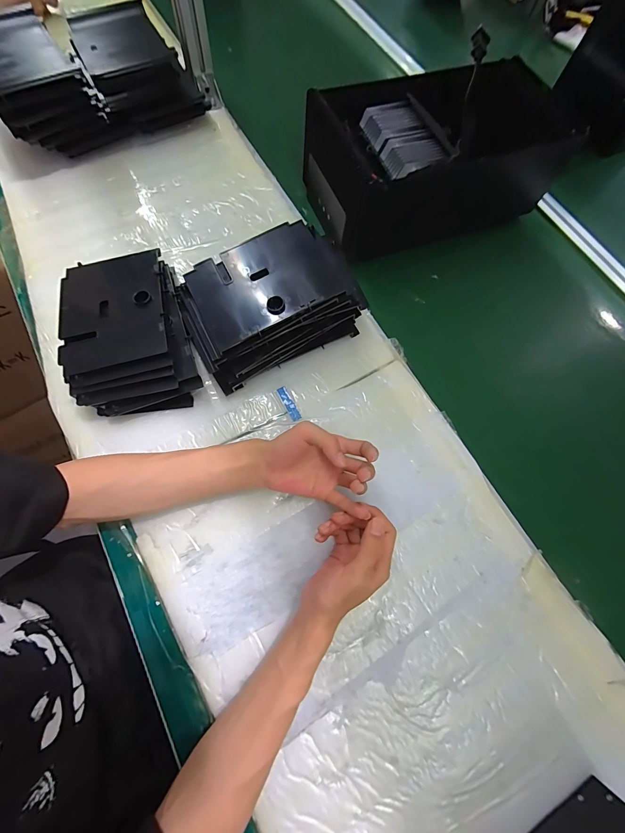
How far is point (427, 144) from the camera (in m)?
0.439
